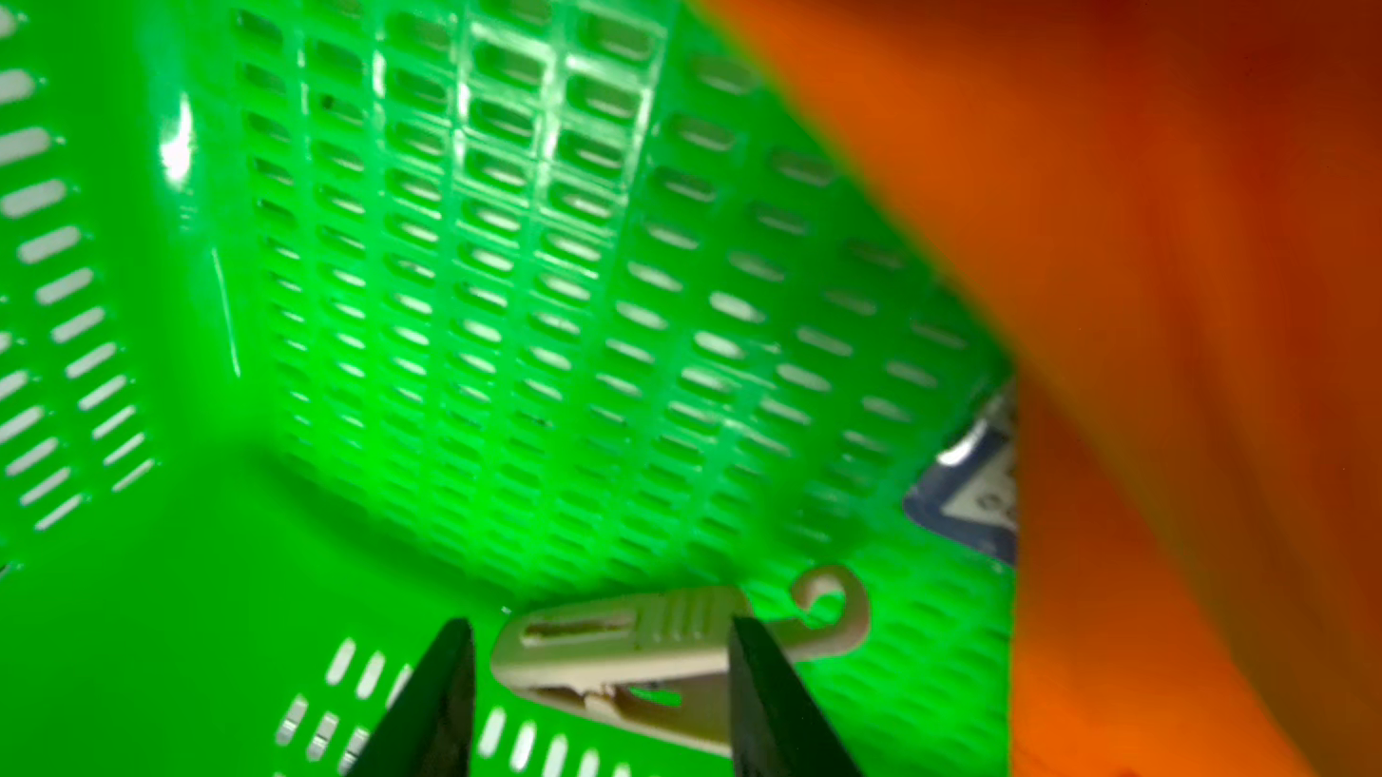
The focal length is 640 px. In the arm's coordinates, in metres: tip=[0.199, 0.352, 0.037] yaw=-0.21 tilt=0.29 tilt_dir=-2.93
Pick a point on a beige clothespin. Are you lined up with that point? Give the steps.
Beige clothespin: pixel (627, 640)
Where the gripper would land: (638, 525)
Gap right in the image ≈ 0.001 m
Gap up in the image ≈ -0.017 m
Image right, in the arm's axes = (cos(yaw), sin(yaw)) = (cos(-0.21), sin(-0.21)) = (0.978, -0.208)
Image up, in the arm's axes = (-sin(yaw), cos(yaw)) = (0.208, 0.978)
Move = gap right × image right + gap up × image up = 0.001 × (0.978, -0.208) + (-0.017) × (0.208, 0.978) = (-0.003, -0.017) m
Target = tip + move = (0.199, 0.352) + (-0.003, -0.017) = (0.196, 0.335) m
Distance to move = √((-0.003)² + (-0.017)²) = 0.017 m
Lined up (within 0.02 m)? 0.017 < 0.02, so yes
